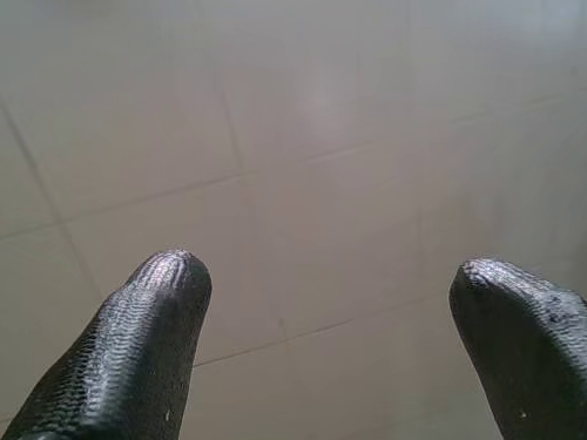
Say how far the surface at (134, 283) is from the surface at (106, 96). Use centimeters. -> Around 40.3cm
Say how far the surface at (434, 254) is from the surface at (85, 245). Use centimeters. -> Around 40.5cm
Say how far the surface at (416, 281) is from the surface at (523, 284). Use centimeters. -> Around 54.2cm
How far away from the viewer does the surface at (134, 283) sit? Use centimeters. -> Around 8.3cm
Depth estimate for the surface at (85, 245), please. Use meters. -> Around 0.507m
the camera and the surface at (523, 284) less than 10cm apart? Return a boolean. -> True
